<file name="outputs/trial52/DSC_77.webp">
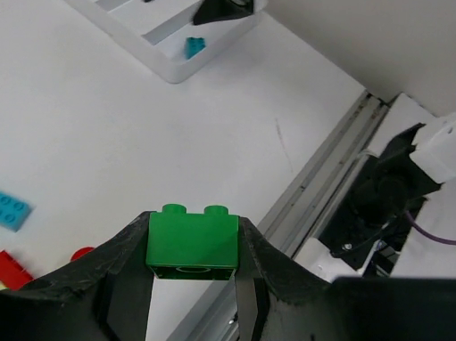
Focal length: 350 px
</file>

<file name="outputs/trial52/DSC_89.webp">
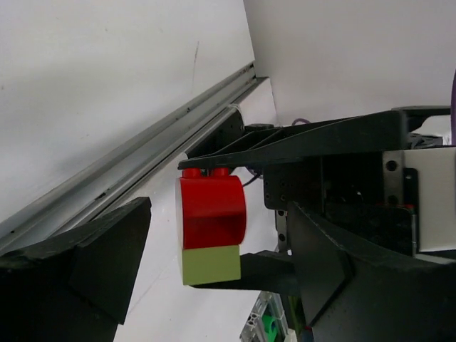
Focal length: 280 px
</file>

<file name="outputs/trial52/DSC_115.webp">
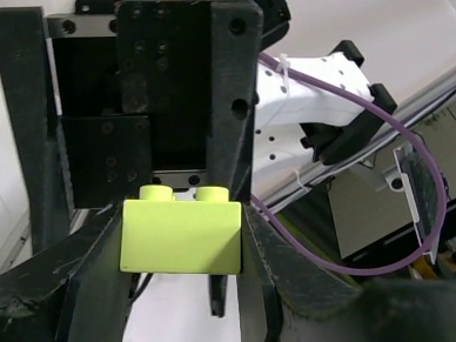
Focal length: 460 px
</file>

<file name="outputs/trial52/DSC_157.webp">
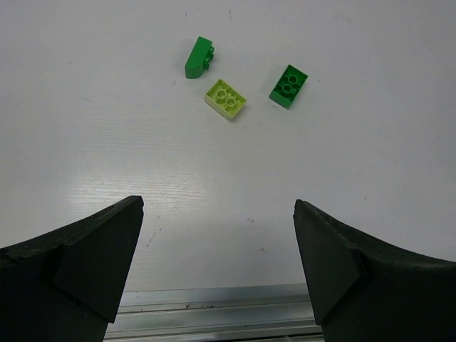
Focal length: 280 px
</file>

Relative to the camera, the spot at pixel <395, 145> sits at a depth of 0.400 metres.
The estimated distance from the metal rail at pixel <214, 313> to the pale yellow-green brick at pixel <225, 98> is 0.275 metres.
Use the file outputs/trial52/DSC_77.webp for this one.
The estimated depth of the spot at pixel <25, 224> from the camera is 0.393 metres.
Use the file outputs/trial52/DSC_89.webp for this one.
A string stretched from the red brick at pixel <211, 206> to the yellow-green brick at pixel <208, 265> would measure 0.034 metres.
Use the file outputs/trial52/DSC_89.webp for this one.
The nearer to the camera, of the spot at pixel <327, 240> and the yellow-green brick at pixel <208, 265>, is the spot at pixel <327, 240>.
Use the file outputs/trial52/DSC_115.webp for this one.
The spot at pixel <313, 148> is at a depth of 0.546 metres.
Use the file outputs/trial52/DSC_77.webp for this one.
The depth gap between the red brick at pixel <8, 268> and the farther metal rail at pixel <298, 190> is 0.202 metres.
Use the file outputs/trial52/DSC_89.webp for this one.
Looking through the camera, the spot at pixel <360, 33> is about 0.596 metres away.
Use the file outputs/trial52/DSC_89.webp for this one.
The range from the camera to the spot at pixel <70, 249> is 0.078 metres.
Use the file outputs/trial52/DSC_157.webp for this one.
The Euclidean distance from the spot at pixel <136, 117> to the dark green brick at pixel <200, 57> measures 0.113 metres.
